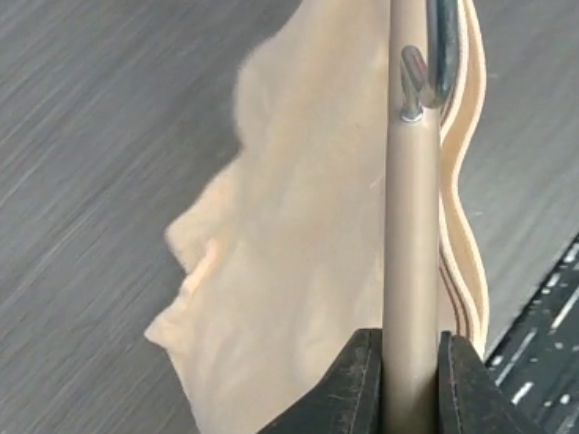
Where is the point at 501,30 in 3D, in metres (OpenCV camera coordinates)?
(0.140, -0.124, 0.441)

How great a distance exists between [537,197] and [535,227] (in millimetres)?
20

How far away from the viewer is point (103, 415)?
14.46 inches

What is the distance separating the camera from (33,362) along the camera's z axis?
1.214 ft

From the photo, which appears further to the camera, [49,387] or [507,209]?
[507,209]

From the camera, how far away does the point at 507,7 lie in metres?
0.45

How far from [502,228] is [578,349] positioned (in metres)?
0.09

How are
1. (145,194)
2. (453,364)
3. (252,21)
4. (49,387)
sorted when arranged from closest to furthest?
(453,364), (49,387), (145,194), (252,21)

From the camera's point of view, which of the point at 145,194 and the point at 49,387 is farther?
the point at 145,194

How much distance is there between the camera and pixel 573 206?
420 mm

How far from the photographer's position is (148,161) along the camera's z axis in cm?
39.9

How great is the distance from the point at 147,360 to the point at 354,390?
0.29m

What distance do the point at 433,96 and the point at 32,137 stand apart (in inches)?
12.68

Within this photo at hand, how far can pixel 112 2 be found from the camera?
41.7 cm

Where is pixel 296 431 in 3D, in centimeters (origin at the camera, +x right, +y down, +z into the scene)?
(0.1, 2.8, 8.8)

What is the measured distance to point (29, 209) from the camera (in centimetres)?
38.7

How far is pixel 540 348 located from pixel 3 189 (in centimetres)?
31.4

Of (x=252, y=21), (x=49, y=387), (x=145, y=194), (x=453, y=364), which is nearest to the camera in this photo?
(x=453, y=364)

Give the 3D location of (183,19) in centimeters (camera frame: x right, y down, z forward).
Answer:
(-5.9, -11.4, 42.0)

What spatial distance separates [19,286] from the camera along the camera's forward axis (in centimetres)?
37.8

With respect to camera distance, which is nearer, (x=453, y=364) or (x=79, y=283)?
(x=453, y=364)

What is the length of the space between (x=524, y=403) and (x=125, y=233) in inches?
9.85

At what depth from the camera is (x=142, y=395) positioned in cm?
37.1
